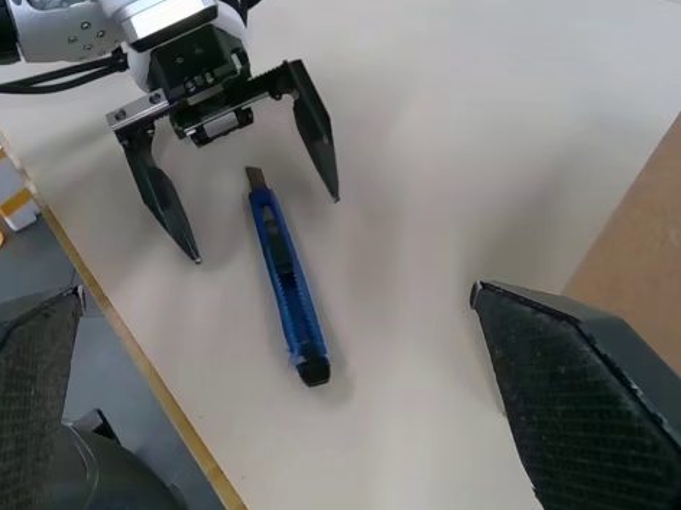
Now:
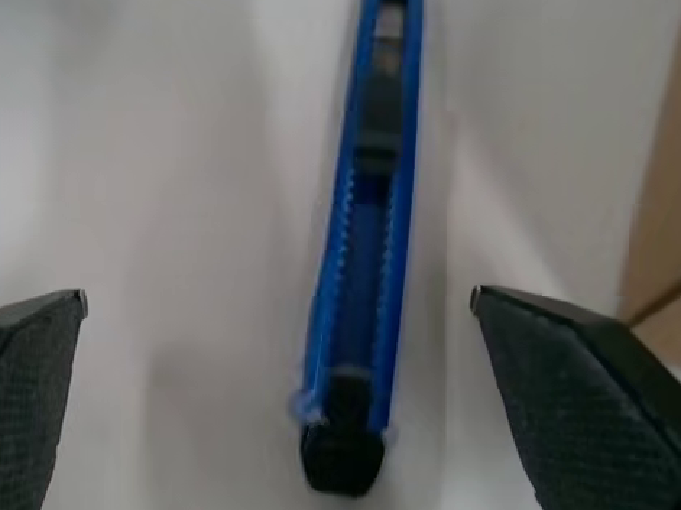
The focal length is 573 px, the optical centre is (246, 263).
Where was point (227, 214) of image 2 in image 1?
[345, 324]
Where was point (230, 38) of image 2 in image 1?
[366, 235]
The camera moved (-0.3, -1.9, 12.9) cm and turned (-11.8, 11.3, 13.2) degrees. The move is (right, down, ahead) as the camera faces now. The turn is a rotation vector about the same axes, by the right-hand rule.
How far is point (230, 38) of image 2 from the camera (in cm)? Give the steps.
Same point in image 1: (366, 235)
Lens distortion: small
Without the rotation = (366, 235) rotated by (11.8, -11.3, -13.2) degrees = (231, 102)
Parallax in y = 102 - 38 = 64 px
Pixels from centre = 102 - 263 = -161 px
Depth = (focal length * move down - pixels from centre * move ahead) / parallax = (573 * (-1.9) - (-161) * 12.9) / 64 = (-1088.7 - (-2076.9)) / 64 = 988.2 / 64 = 15.4 cm
